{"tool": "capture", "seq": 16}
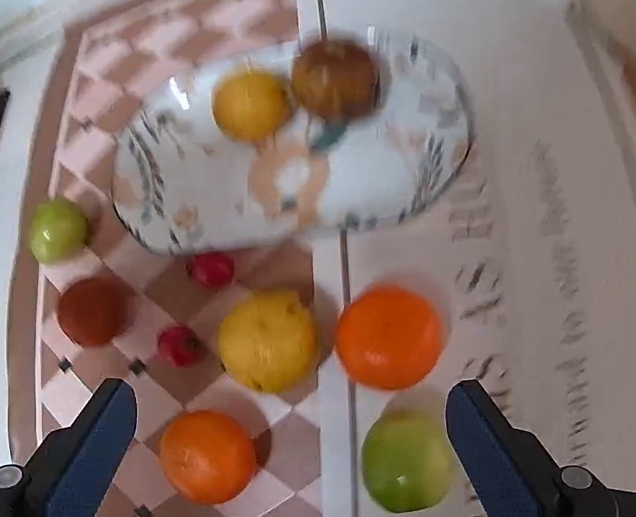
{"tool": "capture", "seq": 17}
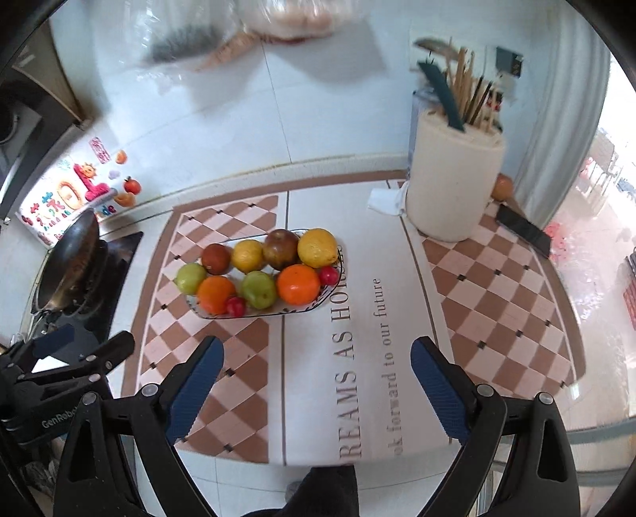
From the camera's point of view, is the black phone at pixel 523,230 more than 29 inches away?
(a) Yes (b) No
(b)

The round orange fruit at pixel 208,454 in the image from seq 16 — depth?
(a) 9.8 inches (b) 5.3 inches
(a)

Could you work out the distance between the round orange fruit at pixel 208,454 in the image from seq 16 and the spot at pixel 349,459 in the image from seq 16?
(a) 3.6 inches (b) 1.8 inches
(a)

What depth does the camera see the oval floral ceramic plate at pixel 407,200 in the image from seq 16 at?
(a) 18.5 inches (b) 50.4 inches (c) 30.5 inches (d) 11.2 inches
(d)

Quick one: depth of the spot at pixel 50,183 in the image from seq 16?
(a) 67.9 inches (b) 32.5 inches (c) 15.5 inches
(c)

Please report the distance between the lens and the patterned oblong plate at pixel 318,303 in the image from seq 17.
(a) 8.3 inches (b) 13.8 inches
(b)

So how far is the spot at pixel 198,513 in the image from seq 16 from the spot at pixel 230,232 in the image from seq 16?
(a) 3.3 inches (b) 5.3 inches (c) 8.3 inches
(c)

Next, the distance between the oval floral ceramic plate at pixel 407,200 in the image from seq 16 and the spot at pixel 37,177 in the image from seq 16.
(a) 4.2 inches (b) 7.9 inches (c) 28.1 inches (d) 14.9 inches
(d)

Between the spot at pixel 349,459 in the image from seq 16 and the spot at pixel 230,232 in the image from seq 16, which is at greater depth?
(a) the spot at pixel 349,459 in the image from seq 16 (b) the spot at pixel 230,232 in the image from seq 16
(b)

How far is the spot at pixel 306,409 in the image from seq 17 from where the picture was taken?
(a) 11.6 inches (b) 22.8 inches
(a)

